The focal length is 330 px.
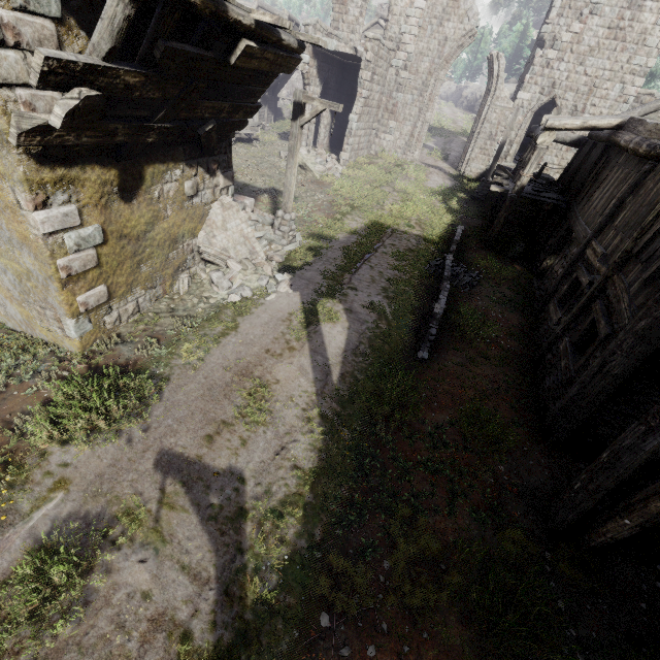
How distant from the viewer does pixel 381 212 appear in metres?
16.1

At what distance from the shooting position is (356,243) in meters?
13.2

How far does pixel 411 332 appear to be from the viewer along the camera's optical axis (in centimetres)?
954

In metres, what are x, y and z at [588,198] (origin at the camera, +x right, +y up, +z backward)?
(8.97, 4.56, -11.45)

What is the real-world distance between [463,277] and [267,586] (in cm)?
1111

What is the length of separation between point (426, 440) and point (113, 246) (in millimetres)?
7705

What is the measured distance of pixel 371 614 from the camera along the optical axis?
14.9 ft

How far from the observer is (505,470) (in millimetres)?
6594

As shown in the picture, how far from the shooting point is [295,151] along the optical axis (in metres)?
10.4

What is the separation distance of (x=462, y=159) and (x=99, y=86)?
24404mm

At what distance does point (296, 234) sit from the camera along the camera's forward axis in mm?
12508

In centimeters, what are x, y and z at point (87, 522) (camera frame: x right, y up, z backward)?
(-346, -274, -470)

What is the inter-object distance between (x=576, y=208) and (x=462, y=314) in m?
6.83

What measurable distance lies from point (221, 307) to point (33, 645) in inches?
267

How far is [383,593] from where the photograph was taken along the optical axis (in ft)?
15.5

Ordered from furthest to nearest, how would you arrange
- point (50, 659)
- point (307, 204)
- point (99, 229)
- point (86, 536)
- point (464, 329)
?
point (307, 204) > point (464, 329) > point (99, 229) > point (86, 536) > point (50, 659)

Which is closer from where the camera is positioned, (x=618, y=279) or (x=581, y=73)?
(x=618, y=279)

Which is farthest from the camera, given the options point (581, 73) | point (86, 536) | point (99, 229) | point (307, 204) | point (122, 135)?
point (581, 73)

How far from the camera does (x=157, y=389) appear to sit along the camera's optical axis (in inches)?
251

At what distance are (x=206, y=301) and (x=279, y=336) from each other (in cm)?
254

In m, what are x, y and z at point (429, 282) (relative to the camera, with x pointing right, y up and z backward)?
(3.59, 1.73, -11.90)

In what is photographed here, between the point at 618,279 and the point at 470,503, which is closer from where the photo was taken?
the point at 470,503
